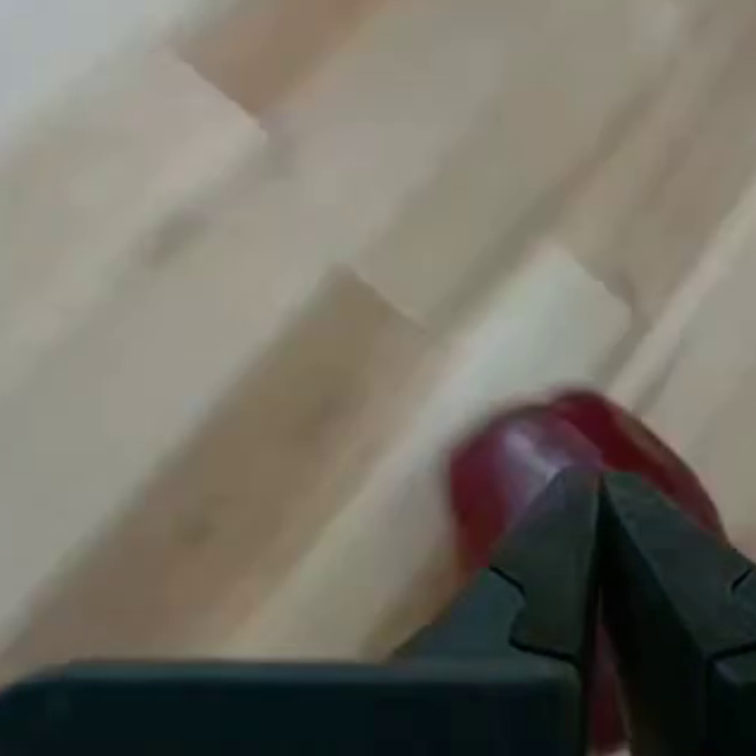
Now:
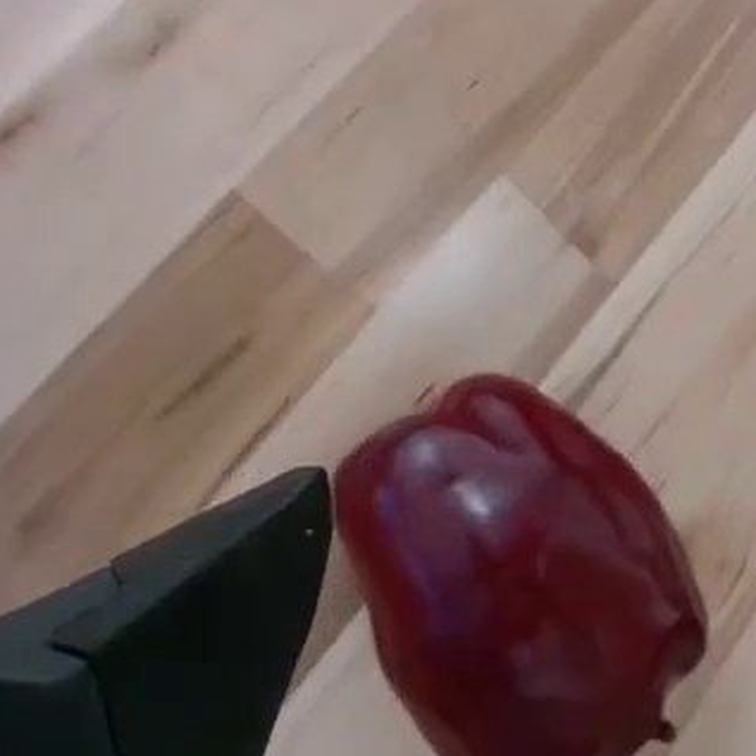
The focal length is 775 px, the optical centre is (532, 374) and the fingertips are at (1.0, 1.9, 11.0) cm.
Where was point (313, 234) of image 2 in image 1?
[402, 293]
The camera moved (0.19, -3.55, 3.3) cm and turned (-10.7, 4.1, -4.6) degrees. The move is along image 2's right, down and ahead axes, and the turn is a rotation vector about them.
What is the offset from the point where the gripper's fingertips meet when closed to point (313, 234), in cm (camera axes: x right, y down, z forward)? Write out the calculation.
Same point in image 1: (402, 293)
Lens distortion: small
Without the rotation = (402, 293) rotated by (10.7, -4.1, 4.6) degrees = (351, 126)
Disparity in y = 126 - 234 = -108 px
Pixels from centre = 126 - 374 = -248 px
Depth = (focal length * move down - pixels from centre * move ahead) / disparity = (775 * (-3.55) - (-248) * 3.3) / (-108) = (-2751.25 - (-818.4)) / (-108) = -1932.85 / (-108) = 17.9 cm
Right of the camera = (x - centre x) * depth / focal length = (313 - 532) * 17.9 / 775 = -5.1 cm
Down from the camera = (y - centre y) * depth / focal length = (234 - 374) * 17.9 / 775 = -3.2 cm
From the fingertips = (right, down, depth) - fingertips = (-5.1, -3.2, 17.9) - (1.0, 1.9, 11.0) = (-6.1, -5.1, 6.9) cm
Is that point where the fingertips would close? no
